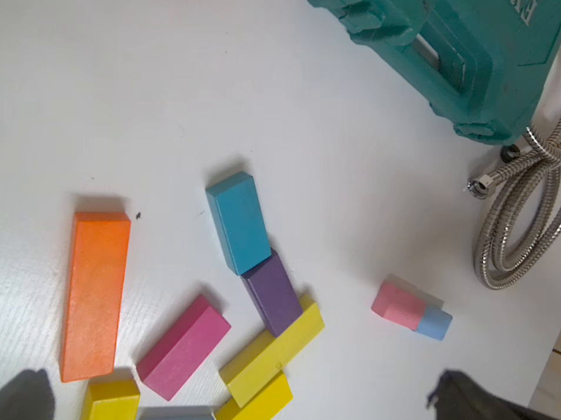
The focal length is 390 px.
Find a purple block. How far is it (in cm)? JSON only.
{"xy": [271, 292], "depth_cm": 28.8}
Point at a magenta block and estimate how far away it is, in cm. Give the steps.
Position in the image: (183, 348)
Edge pixels: (166, 332), (201, 363)
Size in pixels = √((201 - 166)² + (363 - 332)²) = 47 px
Actual size ≈ 3.2 cm
Depth = focal length × actual size / size in pixels = 390 × 3.2 / 47 = 26.6 cm
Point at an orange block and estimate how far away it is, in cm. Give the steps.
Position in the image: (95, 298)
Edge pixels: (84, 379), (103, 210)
Size in pixels = √((103 - 84)² + (379 - 210)²) = 170 px
Actual size ≈ 9.3 cm
Depth = focal length × actual size / size in pixels = 390 × 9.3 / 170 = 21.3 cm
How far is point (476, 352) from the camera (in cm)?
50.2
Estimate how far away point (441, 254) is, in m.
0.41
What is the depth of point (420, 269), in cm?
39.9
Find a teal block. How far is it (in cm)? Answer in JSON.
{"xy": [236, 222], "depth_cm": 25.7}
